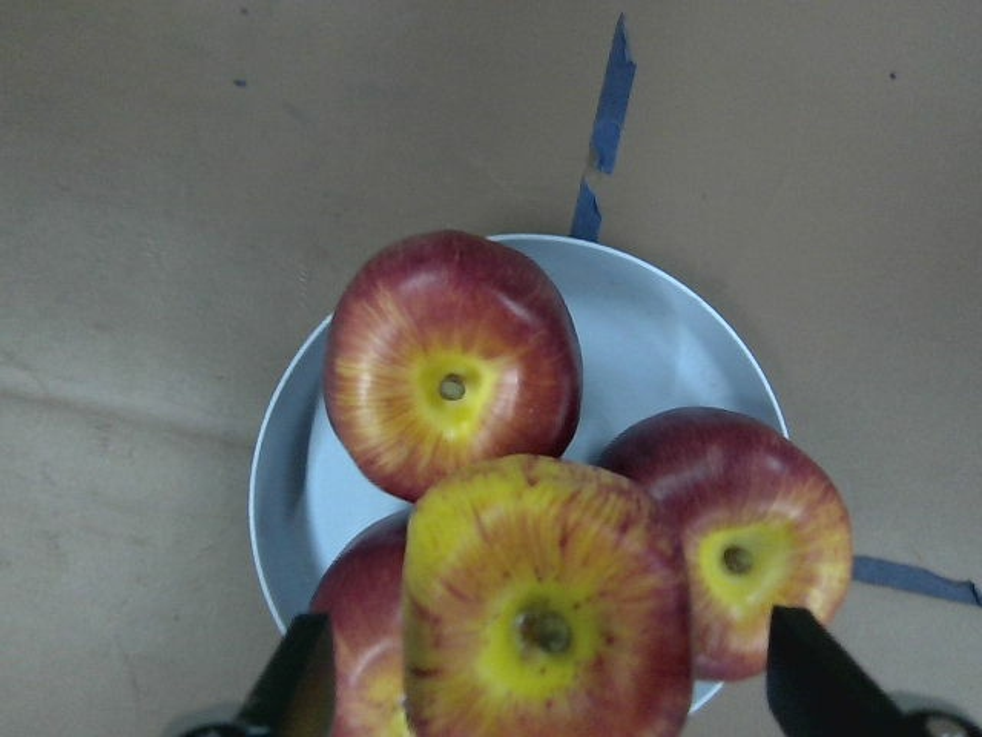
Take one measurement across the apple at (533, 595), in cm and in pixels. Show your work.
Actual span ≈ 5.3 cm
Edges: (402, 595), (685, 595)
Apparent span = 685 − 402 = 283 px
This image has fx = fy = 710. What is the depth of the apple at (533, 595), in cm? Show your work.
Depth = focal length × actual span ÷ apparent span = 710 × 5.3 ÷ 283 = 13.3 cm
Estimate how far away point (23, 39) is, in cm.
23.8
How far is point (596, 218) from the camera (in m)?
0.246
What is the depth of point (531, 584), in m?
0.128
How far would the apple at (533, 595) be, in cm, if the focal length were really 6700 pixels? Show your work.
Depth = focal length × actual span ÷ apparent span = 6700 × 5.3 ÷ 283 = 125.5 cm
